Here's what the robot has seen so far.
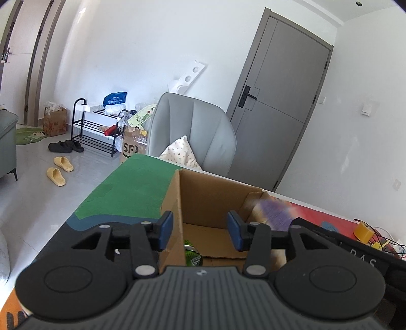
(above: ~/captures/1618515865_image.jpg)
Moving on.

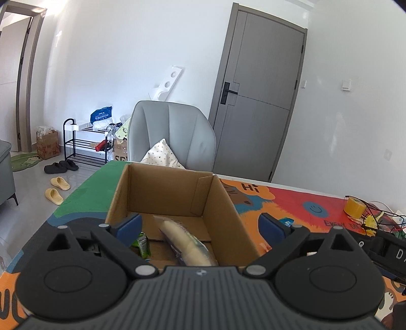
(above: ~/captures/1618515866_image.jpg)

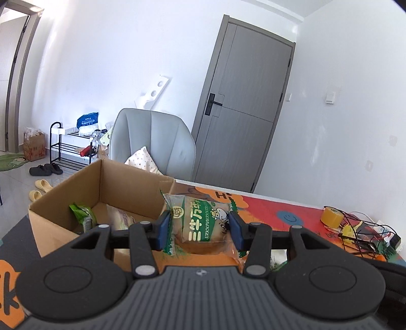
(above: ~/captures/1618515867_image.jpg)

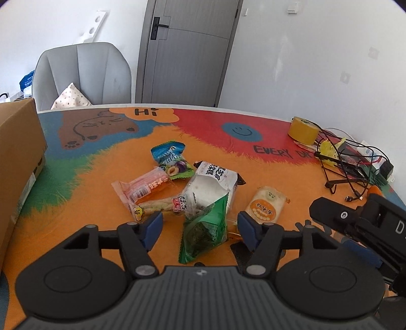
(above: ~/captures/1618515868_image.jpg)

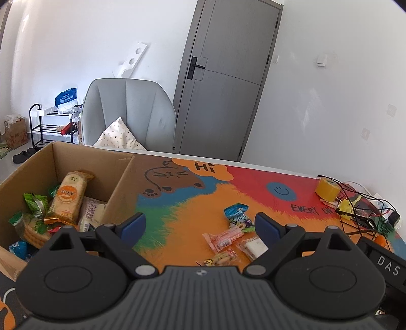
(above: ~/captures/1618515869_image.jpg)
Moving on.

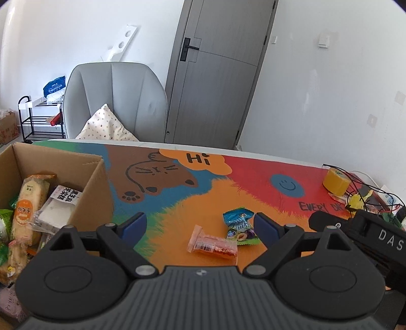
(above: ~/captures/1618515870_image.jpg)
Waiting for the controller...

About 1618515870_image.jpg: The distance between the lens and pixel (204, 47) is 1.4 meters.
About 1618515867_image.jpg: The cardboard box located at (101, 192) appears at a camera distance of 0.3 meters.
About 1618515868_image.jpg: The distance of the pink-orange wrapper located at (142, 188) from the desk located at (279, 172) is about 0.2 meters.
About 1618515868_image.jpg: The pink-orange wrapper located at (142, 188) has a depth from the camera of 0.2 meters.
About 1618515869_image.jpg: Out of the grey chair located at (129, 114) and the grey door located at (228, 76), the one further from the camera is the grey door.
